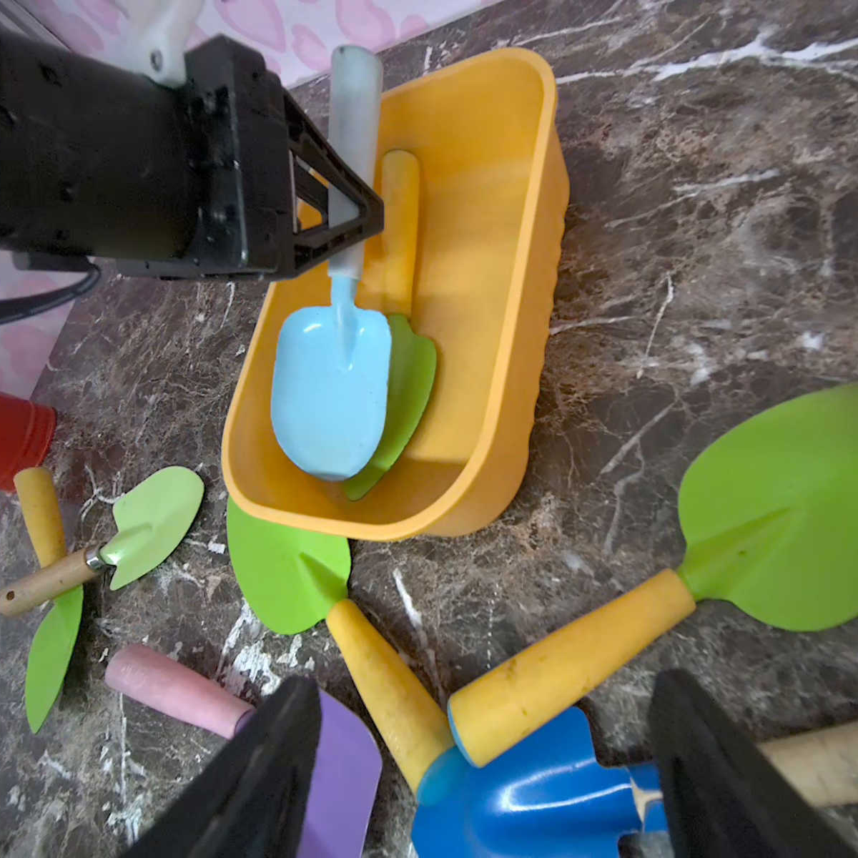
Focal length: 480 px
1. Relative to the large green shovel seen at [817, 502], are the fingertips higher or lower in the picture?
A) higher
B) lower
B
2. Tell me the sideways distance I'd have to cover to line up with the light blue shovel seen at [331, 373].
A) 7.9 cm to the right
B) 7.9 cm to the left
B
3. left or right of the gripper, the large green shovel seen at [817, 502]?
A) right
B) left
A
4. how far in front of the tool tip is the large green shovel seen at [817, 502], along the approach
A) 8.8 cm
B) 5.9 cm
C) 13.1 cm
A
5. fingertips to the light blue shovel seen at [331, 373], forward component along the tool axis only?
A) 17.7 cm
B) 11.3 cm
A
